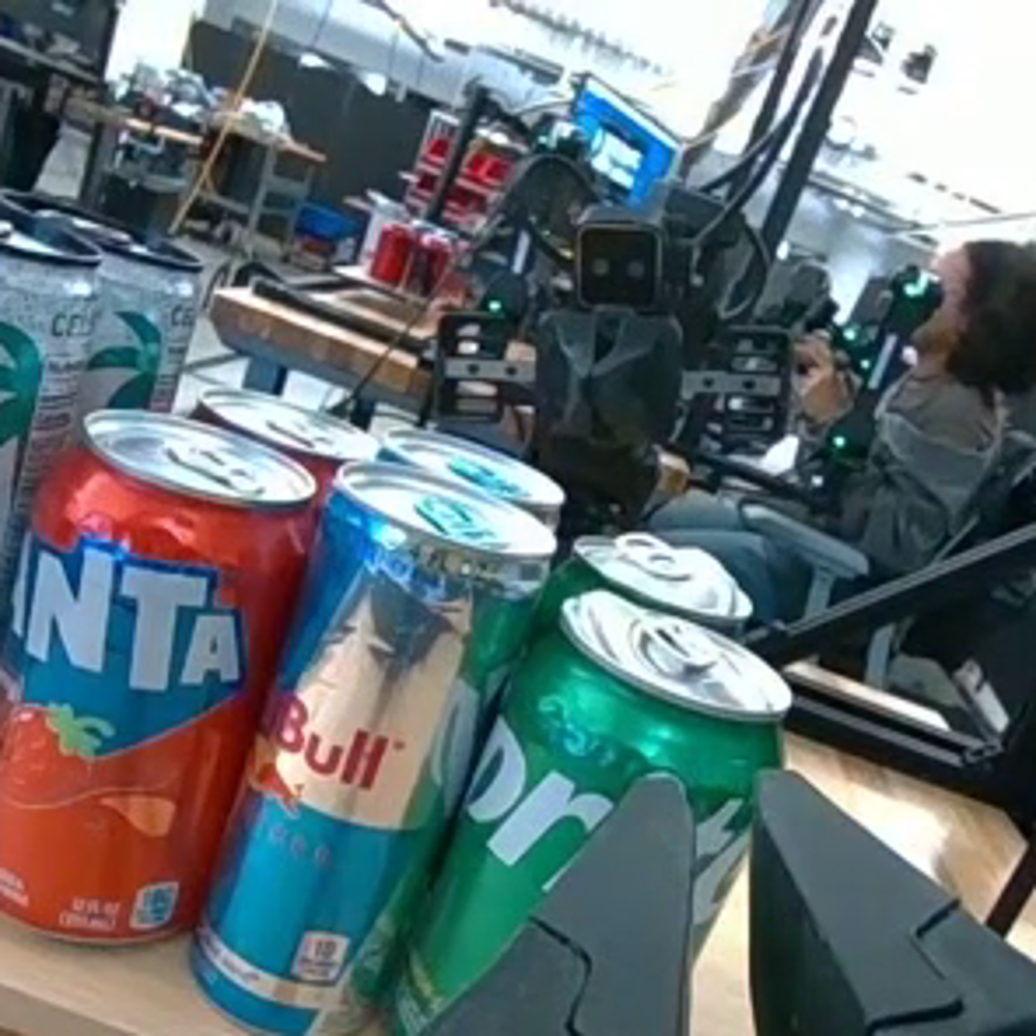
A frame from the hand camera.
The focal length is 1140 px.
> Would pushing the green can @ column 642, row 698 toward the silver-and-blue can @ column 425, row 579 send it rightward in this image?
no
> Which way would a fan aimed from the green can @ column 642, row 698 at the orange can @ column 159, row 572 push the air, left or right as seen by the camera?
left
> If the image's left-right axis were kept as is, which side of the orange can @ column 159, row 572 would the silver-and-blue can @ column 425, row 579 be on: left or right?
right
